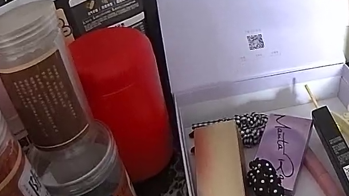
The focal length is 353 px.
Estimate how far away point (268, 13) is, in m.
0.439
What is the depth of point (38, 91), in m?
0.222
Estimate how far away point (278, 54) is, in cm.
42.7
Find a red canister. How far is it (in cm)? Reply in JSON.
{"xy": [120, 94], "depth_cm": 30.7}
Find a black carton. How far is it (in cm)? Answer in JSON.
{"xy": [341, 151], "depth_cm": 33.9}
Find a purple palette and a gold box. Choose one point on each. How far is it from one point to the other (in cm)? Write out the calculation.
Purple palette: at (284, 145), depth ≈ 36.9 cm
Gold box: at (221, 175), depth ≈ 32.2 cm
Offset across the image ≈ 6.9 cm
Depth offset = 36.9 − 32.2 = 4.7 cm
Straight-line distance = √(offset across the image² + depth offset²) = √(6.9² + 4.7²) = 8.3 cm
